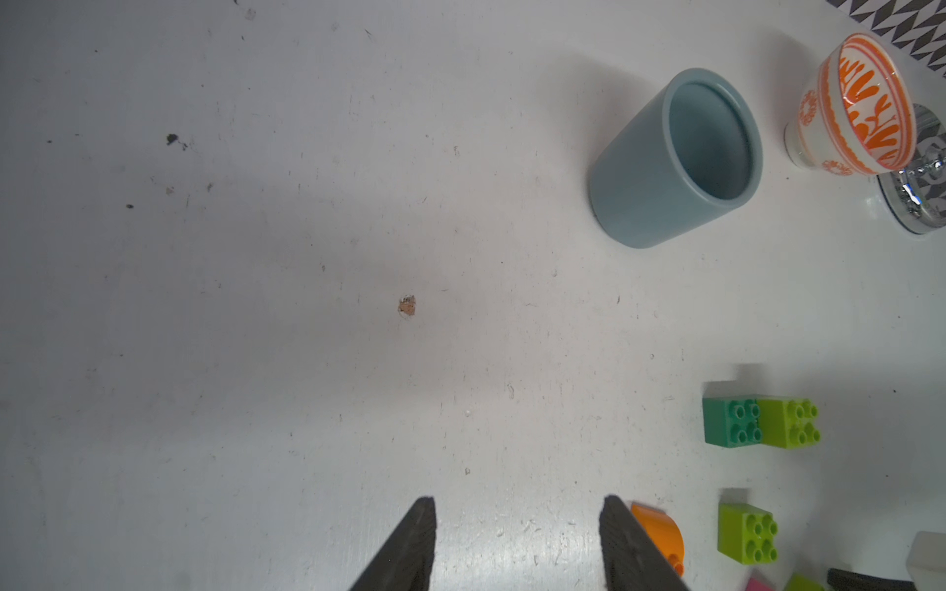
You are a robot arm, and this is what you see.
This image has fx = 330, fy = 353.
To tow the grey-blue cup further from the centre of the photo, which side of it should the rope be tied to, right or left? right
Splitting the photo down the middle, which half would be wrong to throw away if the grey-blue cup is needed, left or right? right
